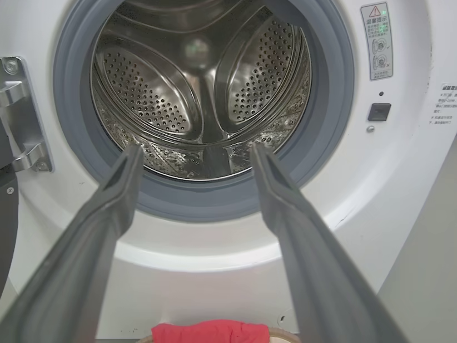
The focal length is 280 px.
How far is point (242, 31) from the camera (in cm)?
64.8
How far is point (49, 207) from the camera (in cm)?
36.9
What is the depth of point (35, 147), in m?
0.32
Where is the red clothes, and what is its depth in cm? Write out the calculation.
Position in the image: (210, 330)
Edge pixels: (151, 331), (268, 331)
Apparent size = 268 - 151 = 117 px
True size ≈ 17.9 cm
Depth = focal length × true size / apparent size = 280 × 17.9 / 117 = 42.8 cm
